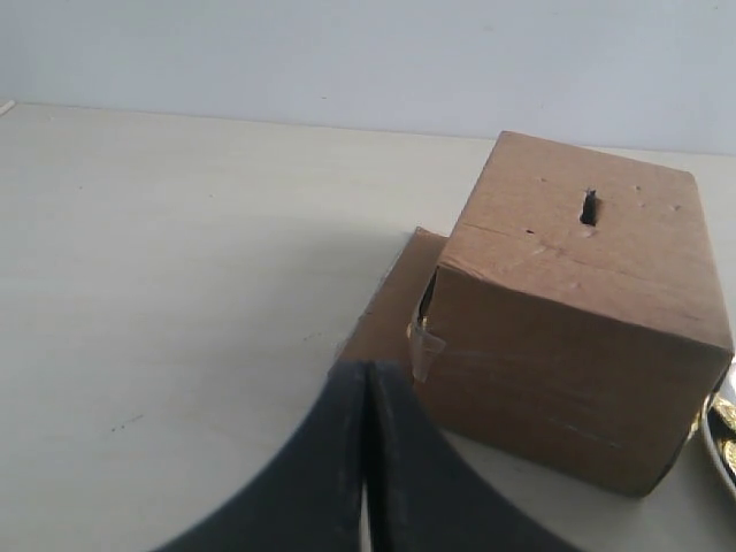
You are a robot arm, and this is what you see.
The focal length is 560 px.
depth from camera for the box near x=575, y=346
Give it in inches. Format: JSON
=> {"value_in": 10.4}
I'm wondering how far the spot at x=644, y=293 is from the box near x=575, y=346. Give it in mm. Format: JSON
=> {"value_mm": 42}
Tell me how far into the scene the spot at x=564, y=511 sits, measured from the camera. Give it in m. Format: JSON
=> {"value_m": 0.288}
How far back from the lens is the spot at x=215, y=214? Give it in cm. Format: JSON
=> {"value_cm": 48.6}
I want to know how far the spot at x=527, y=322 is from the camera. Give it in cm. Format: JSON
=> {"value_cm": 26.8}
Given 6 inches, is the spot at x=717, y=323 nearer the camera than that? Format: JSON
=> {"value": false}
